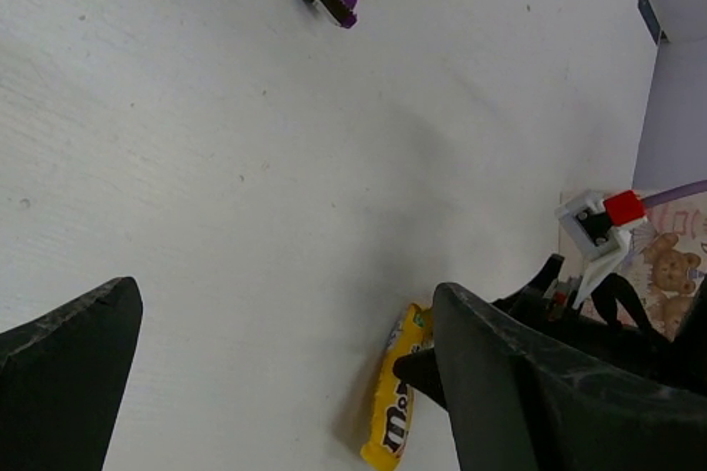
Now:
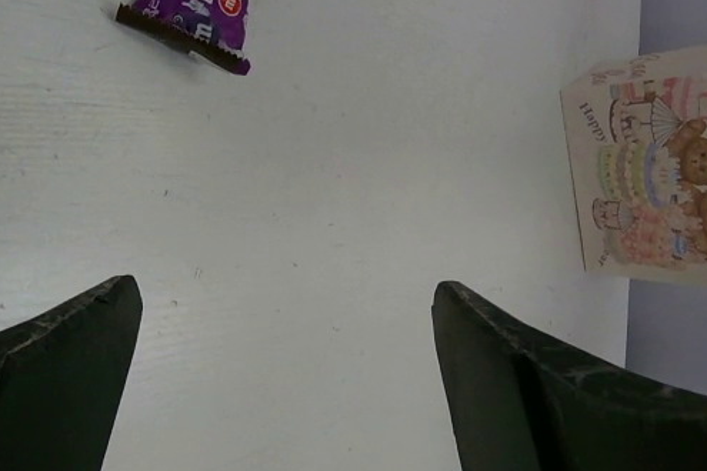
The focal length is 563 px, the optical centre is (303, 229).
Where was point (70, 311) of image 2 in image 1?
on the gripper
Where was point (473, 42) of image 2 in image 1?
[503, 114]
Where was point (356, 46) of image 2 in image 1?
[420, 67]
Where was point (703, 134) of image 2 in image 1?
[674, 247]
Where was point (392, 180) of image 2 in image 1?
[419, 183]
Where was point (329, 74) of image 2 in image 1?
[396, 76]
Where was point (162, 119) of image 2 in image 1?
[278, 40]
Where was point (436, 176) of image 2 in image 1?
[452, 201]
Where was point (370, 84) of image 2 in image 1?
[422, 101]
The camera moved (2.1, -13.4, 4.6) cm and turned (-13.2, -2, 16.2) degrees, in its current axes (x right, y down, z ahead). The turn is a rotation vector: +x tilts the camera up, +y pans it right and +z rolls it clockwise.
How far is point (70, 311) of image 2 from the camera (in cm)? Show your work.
In image 1: it moves with the camera, so can't triangulate
Estimated depth ≈ 11.4 cm
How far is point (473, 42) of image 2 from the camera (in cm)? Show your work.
In image 1: (503, 114)
Lens distortion: small
Without the rotation = (503, 114) rotated by (13.2, 2, -16.2) degrees = (481, -93)
Shift in y = -93 − 42 = -135 px
Pixels from centre = -93 − 229 = -322 px
Depth = (focal length × move down − pixels from centre × move ahead) ÷ shift = (563 × (-13.4) − (-322) × 4.6) ÷ (-135) = (-7544.2 − (-1481.2)) ÷ (-135) = -6063 ÷ (-135) = 44.9 cm
